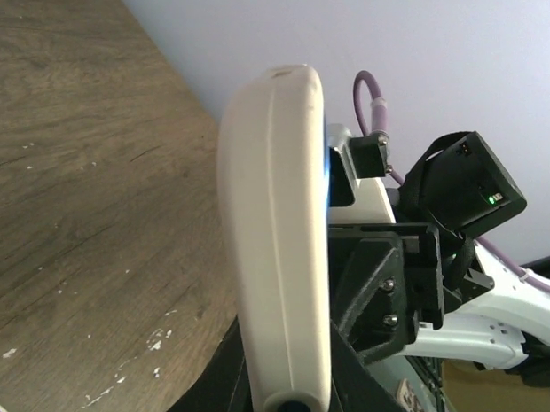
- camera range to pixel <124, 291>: 14.7 in.
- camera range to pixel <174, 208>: 19.0 in.
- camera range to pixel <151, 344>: 14.5 in.
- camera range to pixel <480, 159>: 9.3 in.
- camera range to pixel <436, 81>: 22.1 in.
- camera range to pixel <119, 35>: 22.2 in.
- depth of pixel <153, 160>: 19.5 in.
